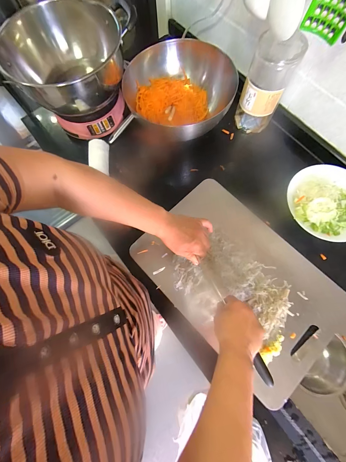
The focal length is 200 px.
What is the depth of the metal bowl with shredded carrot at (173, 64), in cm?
52.6
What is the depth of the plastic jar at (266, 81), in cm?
49.2
